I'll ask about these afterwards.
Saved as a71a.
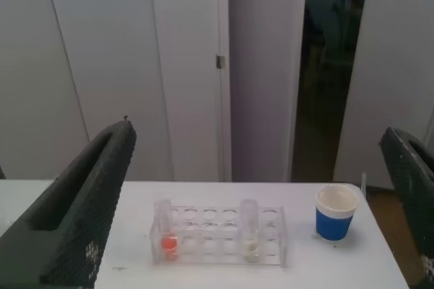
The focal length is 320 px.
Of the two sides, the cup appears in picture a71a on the right.
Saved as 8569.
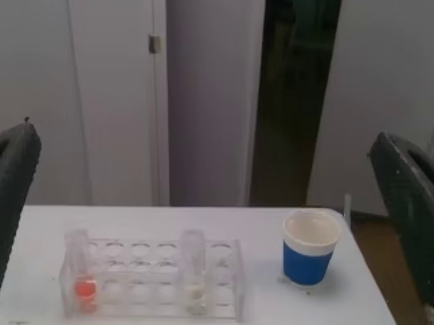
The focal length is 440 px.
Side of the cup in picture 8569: right.
